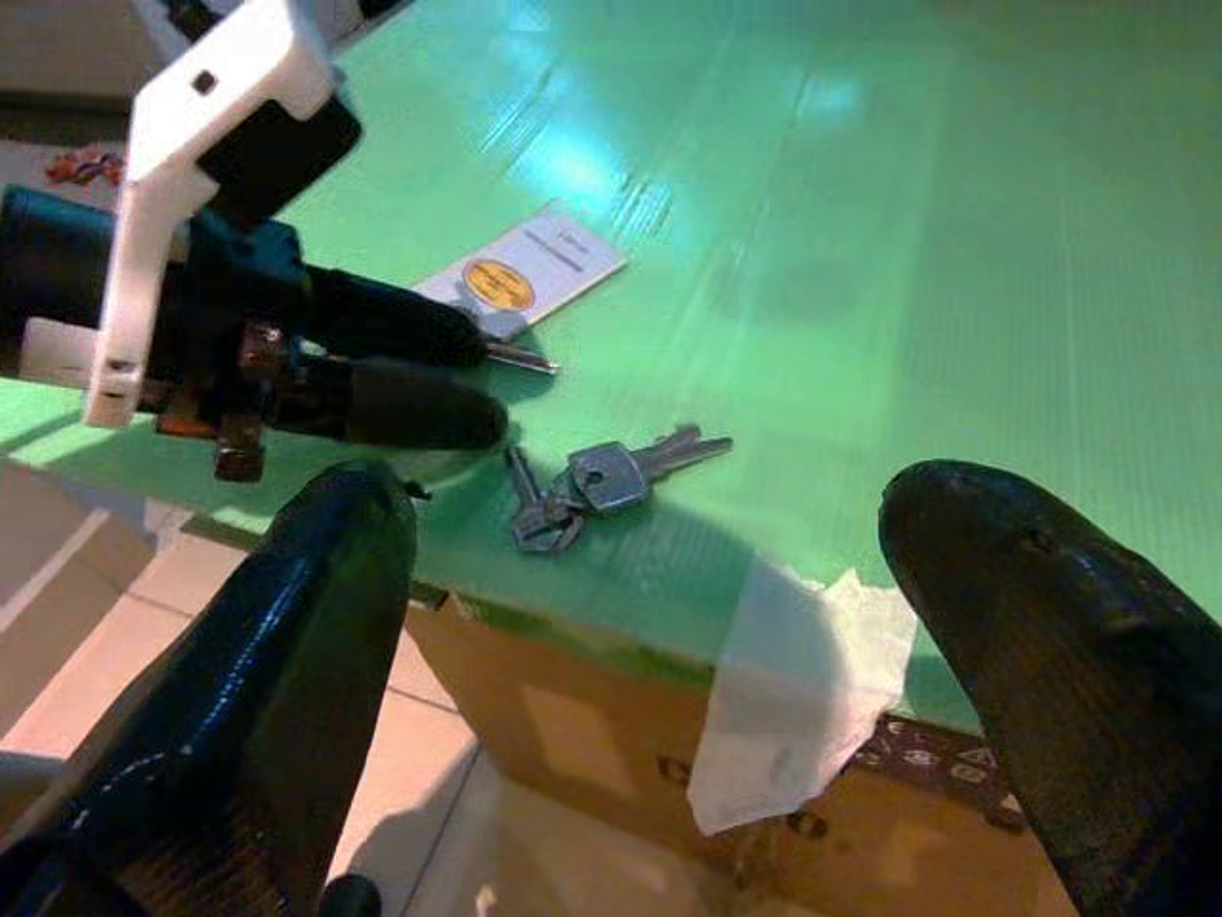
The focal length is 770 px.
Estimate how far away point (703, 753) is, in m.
0.179
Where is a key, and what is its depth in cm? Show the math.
Pixel: (613, 476)
Edges: (576, 487), (726, 437)
Apparent size = √((726 − 576)² + (487 − 437)²) = 158 px
Real size ≈ 4.9 cm
Depth = focal length × real size ÷ apparent size = 770 × 4.9 ÷ 158 = 23.9 cm
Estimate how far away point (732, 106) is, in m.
0.377
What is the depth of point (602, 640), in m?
0.207
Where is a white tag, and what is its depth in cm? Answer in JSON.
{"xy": [548, 258], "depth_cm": 30.7}
